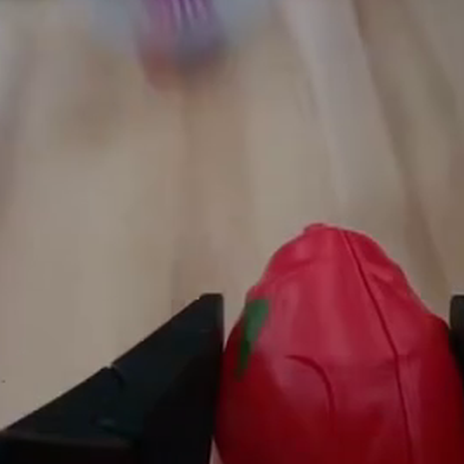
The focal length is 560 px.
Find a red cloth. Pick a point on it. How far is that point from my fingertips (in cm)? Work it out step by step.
Where the fingertips would meet: at (338, 326), depth: about 11.0 cm
Red cloth: at (345, 433), depth: about 8.1 cm
Ahead = object depth - fingertip depth = 8.1 - 11.0 = -2.9 cm
Right of the fingertips: about -0.2 cm
Down from the fingertips: about 1.1 cm
Distance = sqrt(ahead^2 + right^2 + down^2) = sqrt((-2.9)^2 + (-0.2)^2 + 1.1^2) = 3.1 cm
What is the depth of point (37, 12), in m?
0.501
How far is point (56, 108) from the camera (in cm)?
40.8
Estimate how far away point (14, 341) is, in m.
0.283
